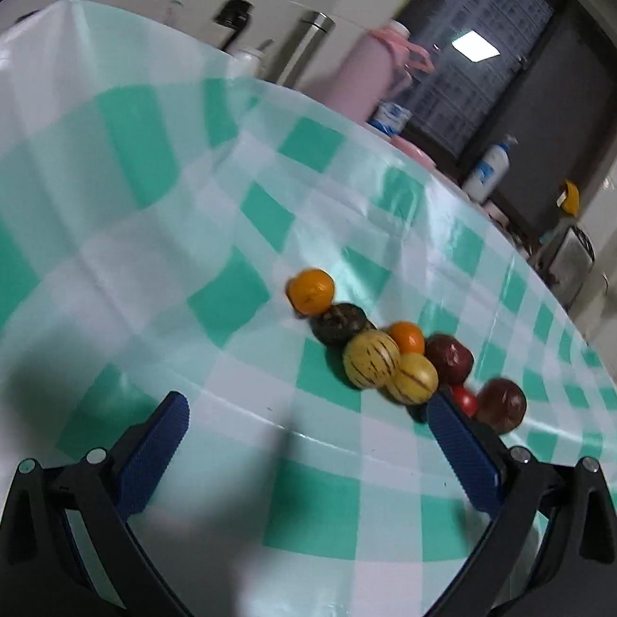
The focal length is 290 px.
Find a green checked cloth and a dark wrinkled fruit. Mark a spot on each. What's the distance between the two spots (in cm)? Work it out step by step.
Green checked cloth: pixel (129, 200), depth ≈ 10.0 cm
Dark wrinkled fruit: pixel (343, 320), depth ≈ 23.9 cm
Offset across the image ≈ 11.7 cm
Depth offset = 23.9 − 10.0 = 13.9 cm
Straight-line distance = √(offset across the image² + depth offset²) = √(11.7² + 13.9²) = 18.2 cm
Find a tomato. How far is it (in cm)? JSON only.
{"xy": [464, 397], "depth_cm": 25.3}
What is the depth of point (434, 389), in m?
0.225
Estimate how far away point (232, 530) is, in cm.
11.1
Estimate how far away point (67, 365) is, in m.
0.101
